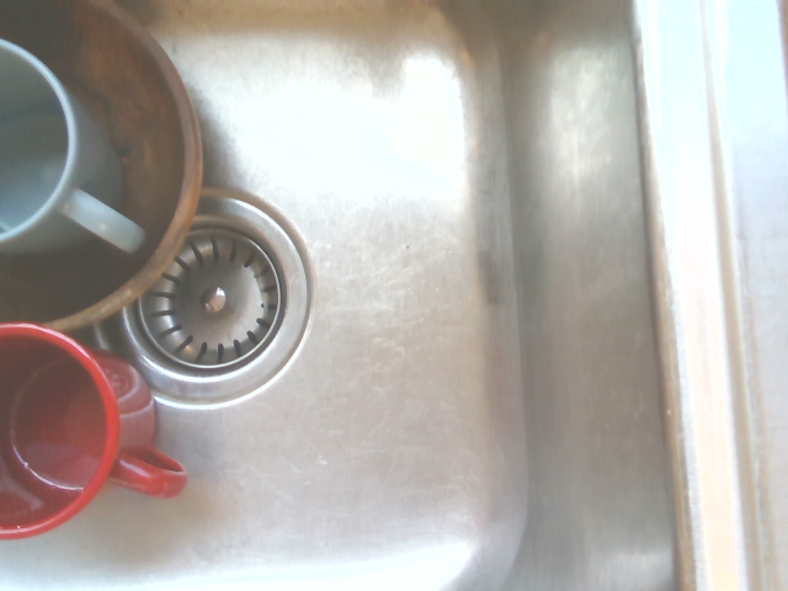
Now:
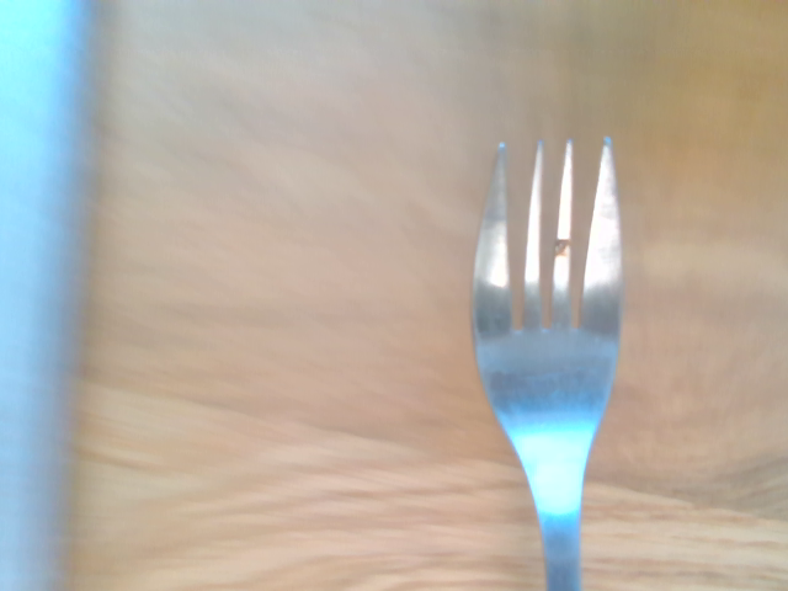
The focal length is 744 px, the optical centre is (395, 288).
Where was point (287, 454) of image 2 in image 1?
out of view
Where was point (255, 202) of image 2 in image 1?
out of view
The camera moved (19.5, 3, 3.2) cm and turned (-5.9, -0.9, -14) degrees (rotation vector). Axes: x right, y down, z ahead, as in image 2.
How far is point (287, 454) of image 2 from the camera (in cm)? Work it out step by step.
Match in image 1: out of view, so can't triangulate
Estimated depth ≈ 18.2 cm
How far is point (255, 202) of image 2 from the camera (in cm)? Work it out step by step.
Match in image 1: out of view, so can't triangulate
Estimated depth ≈ 17.7 cm
